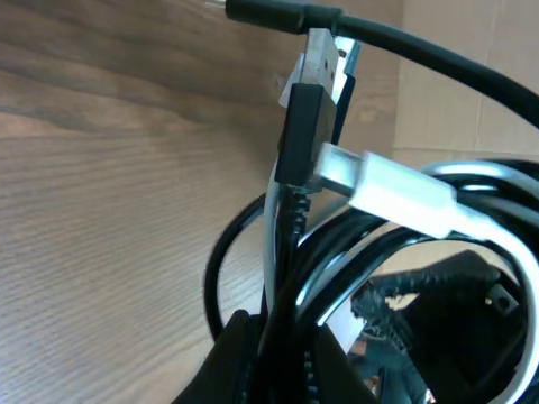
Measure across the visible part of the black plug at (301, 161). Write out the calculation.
Actual size ~ 7.1 cm
Edge pixels: (277, 291), (326, 32)
Size in the image = sqrt((326 - 277)**2 + (291 - 32)**2) = 264 px
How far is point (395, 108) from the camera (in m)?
0.822
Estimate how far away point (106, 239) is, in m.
0.214
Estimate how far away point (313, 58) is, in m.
0.096
